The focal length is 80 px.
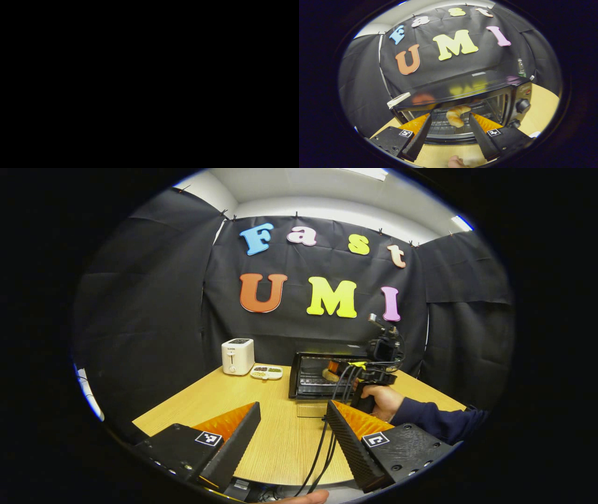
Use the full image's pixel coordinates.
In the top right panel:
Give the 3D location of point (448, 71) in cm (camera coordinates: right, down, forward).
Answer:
(-0.3, -12.8, 58.0)

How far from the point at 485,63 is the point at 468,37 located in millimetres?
307

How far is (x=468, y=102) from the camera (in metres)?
0.117

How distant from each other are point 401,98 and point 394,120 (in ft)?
0.669

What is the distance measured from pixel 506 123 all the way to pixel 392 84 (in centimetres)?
98.2

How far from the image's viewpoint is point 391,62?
62.9 centimetres

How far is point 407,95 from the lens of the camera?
1.619ft

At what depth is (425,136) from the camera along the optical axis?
0.086 meters

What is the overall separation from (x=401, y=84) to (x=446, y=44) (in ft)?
2.009

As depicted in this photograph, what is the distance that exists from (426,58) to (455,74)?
0.294 meters

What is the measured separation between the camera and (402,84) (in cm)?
65.6

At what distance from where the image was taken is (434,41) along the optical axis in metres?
0.546

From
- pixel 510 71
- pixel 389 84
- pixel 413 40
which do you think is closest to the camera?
pixel 510 71

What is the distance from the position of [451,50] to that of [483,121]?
1.975 feet

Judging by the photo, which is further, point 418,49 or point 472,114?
point 418,49

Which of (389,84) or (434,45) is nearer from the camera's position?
(434,45)

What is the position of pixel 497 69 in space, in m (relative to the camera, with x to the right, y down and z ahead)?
(0.396, -0.144, 0.499)

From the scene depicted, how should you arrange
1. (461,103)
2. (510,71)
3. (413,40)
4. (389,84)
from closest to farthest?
(461,103)
(510,71)
(413,40)
(389,84)

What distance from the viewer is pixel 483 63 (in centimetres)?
51.7

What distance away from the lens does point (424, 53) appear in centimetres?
57.4

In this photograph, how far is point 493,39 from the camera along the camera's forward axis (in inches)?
17.65

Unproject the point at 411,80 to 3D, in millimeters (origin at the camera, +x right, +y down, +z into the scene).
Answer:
(-351, -55, 632)

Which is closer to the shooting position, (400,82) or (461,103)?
(461,103)
